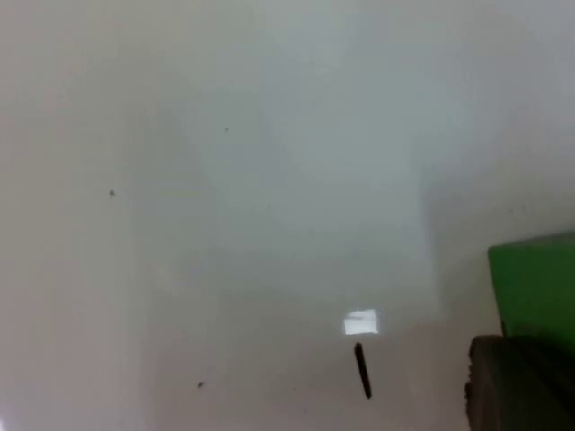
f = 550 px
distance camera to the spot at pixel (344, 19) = 0.14 metres.
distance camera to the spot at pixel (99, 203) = 0.12 metres.
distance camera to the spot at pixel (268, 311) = 0.13 metres.
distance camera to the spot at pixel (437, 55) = 0.14 metres.
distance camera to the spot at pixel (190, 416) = 0.12 metres.
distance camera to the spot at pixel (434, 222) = 0.14 metres.
